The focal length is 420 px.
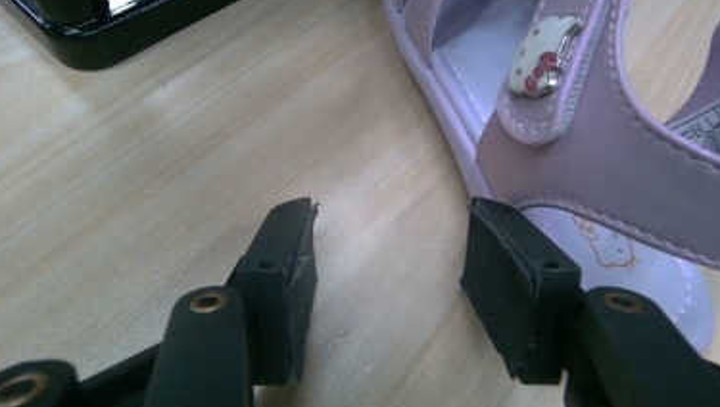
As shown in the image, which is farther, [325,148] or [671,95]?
[671,95]

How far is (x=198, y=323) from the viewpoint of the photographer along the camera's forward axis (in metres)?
0.060

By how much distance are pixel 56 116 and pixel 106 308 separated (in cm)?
6.5

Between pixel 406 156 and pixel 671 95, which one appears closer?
pixel 406 156

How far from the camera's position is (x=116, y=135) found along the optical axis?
12.3 centimetres

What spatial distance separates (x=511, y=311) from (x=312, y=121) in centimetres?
8.7

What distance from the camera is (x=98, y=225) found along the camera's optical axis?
0.109 metres

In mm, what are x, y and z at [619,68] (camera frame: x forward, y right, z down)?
(69, 43, -22)

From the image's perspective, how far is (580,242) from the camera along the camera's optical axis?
4.10 inches

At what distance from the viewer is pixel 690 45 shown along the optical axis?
178mm

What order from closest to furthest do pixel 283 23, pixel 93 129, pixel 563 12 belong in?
pixel 563 12 < pixel 93 129 < pixel 283 23

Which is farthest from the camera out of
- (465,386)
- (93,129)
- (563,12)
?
(93,129)

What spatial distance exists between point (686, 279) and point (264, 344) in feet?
0.337

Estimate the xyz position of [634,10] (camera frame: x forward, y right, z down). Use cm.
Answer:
(18.6, 12.2, -8.6)

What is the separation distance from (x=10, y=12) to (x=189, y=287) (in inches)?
4.68

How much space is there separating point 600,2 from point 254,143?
94mm

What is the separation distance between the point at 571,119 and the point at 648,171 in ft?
0.050

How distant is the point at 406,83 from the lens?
0.485 ft

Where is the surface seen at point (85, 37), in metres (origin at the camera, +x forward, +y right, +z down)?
(0.124, -0.084, -0.051)

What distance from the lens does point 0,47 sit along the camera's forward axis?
0.437ft

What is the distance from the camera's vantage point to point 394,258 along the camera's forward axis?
11.6 centimetres

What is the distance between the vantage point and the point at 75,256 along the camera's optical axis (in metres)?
0.105

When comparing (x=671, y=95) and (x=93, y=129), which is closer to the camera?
(x=93, y=129)
